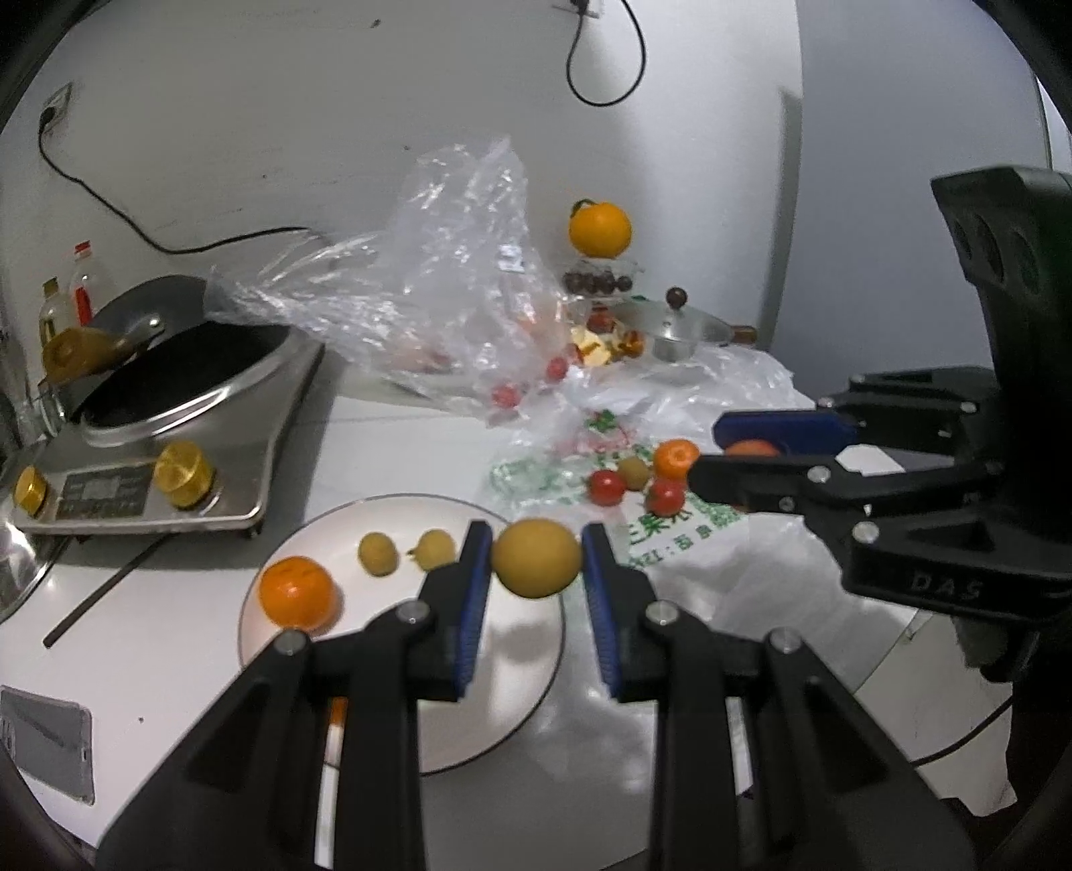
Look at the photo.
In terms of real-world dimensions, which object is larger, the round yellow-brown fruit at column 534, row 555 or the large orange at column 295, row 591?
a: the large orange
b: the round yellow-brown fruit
a
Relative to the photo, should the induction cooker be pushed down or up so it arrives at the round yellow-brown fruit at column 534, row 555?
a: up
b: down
b
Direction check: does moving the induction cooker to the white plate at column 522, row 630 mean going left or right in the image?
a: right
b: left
a
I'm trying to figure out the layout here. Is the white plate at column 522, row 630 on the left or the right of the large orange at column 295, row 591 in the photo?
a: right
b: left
a
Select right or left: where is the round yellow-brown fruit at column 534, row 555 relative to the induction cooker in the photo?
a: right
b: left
a
